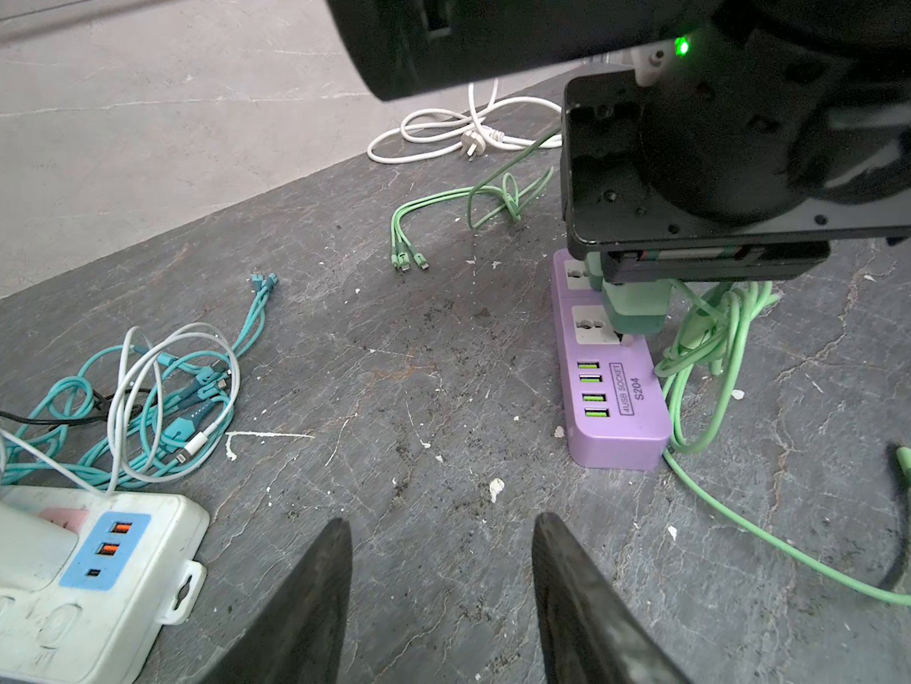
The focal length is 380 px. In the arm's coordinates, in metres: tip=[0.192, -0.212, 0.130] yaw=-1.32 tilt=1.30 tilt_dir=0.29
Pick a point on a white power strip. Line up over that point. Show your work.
White power strip: pixel (72, 632)
Where the gripper would land: (476, 651)
Error right in the picture: about -0.184 m
Error up in the picture: about 0.008 m
Picture right, in the arm's axes = (cos(yaw), sin(yaw)) = (cos(-1.32), sin(-1.32)) = (0.248, -0.969)
Picture up, in the arm's axes = (-sin(yaw), cos(yaw)) = (0.969, 0.248)
Move = error right * picture right + error up * picture up = -0.184 * (0.248, -0.969) + 0.008 * (0.969, 0.248) = (-0.038, 0.180) m
Goal = tip + move = (0.192, -0.212) + (-0.038, 0.180) = (0.154, -0.032) m
Distance to move = sqrt((-0.038)^2 + 0.180^2) = 0.184 m
Lined up before moving (within 0.02 m)? 0.184 >= 0.02, so no
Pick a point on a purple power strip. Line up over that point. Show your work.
Purple power strip: pixel (615, 407)
Where the gripper would land: (476, 651)
Error right in the picture: about 0.087 m
Error up in the picture: about 0.090 m
Picture right, in the arm's axes = (cos(yaw), sin(yaw)) = (cos(-1.32), sin(-1.32)) = (0.248, -0.969)
Picture up, in the arm's axes = (-sin(yaw), cos(yaw)) = (0.969, 0.248)
Move = error right * picture right + error up * picture up = 0.087 * (0.248, -0.969) + 0.090 * (0.969, 0.248) = (0.109, -0.062) m
Goal = tip + move = (0.192, -0.212) + (0.109, -0.062) = (0.301, -0.274) m
Distance to move = sqrt(0.109^2 + (-0.062)^2) = 0.125 m
Lined up before moving (within 0.02 m)? 0.125 >= 0.02, so no
